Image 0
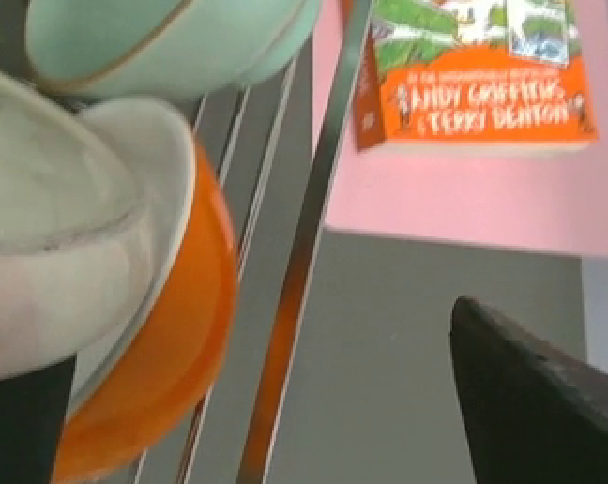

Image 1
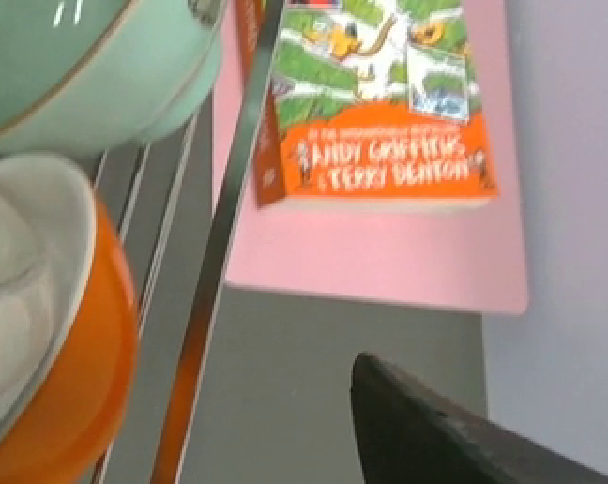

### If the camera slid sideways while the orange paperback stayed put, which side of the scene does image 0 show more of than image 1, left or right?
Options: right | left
left

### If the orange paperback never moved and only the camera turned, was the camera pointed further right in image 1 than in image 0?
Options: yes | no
yes

